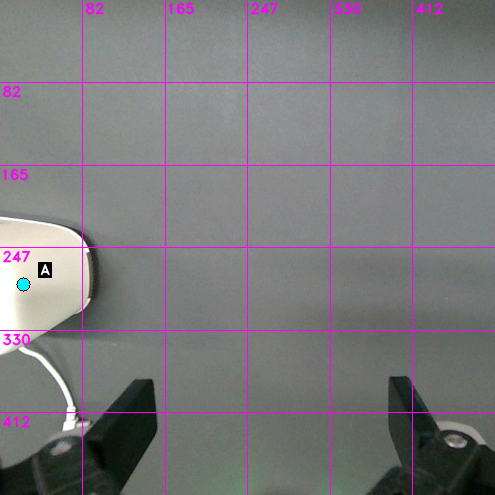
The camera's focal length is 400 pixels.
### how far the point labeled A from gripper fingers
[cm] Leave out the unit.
40.9

